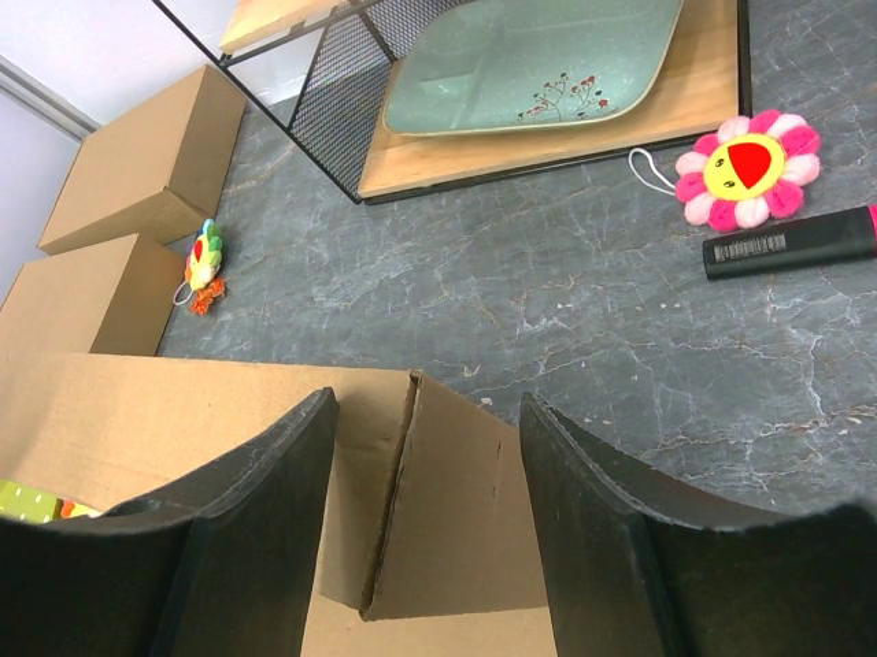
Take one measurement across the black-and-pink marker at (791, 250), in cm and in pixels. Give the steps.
Actual span ≈ 2.5 cm
Opposite edges: (788, 221), (794, 269)
Span in pixels = √((794 - 788)² + (269 - 221)²) = 48 px
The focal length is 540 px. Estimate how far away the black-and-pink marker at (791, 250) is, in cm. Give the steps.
Depth = focal length · actual span / span in pixels = 540 · 2.5 / 48 = 28.1 cm
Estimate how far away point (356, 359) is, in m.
0.399
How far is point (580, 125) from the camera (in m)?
0.326
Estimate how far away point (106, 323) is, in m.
0.497
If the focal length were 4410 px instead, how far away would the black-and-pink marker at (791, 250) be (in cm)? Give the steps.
Depth = focal length · actual span / span in pixels = 4410 · 2.5 / 48 = 229.7 cm
